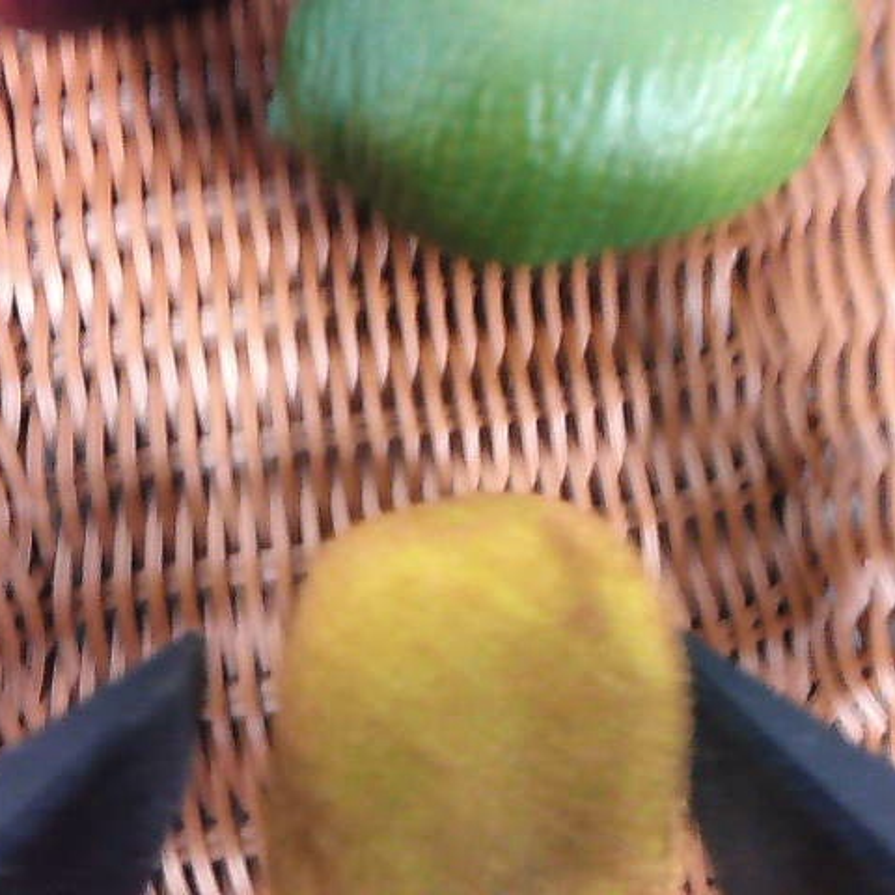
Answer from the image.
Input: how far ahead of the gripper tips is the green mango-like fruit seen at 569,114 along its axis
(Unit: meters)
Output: Roughly 0.010 meters.
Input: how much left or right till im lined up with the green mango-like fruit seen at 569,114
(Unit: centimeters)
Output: Right 1.6 centimeters.
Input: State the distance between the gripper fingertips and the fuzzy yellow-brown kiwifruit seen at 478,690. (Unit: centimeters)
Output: Roughly 3.0 centimeters.
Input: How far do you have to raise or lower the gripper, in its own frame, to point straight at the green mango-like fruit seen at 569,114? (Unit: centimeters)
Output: Up 7.3 centimeters.
